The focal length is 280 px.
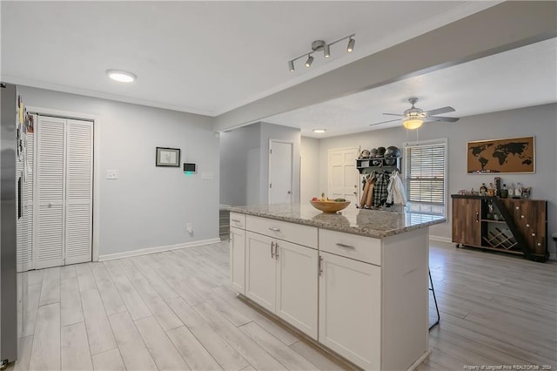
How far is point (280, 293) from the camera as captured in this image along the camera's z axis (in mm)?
2244

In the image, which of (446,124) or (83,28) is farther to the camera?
(446,124)

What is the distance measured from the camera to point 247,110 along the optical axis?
430 centimetres

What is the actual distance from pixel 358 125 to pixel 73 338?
5.63 metres

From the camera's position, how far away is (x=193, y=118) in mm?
4988

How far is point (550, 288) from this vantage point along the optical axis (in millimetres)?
3104

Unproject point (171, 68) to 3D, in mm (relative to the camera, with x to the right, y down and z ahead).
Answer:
(-1201, -1308, 3096)

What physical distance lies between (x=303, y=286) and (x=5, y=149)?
84.1 inches

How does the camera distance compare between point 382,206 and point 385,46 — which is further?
point 382,206

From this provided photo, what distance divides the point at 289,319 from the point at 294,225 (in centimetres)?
74

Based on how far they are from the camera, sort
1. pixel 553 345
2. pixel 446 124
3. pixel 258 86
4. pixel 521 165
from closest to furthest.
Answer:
1. pixel 553 345
2. pixel 258 86
3. pixel 521 165
4. pixel 446 124

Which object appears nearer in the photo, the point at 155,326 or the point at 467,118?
the point at 155,326

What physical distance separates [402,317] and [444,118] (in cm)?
335

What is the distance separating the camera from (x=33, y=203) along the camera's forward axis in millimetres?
3586

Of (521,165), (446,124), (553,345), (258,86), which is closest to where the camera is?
(553,345)

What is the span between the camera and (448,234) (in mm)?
5508

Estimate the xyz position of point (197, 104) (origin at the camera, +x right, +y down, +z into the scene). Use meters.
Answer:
(-1.34, -1.34, 4.57)

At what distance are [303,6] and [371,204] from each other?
4.85m

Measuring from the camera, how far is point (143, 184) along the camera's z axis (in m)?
4.44

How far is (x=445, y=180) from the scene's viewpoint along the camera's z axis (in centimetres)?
552

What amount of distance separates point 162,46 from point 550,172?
5694 mm

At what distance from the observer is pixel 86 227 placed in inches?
158

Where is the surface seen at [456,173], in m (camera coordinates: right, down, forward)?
(3.44, -0.23, 5.36)
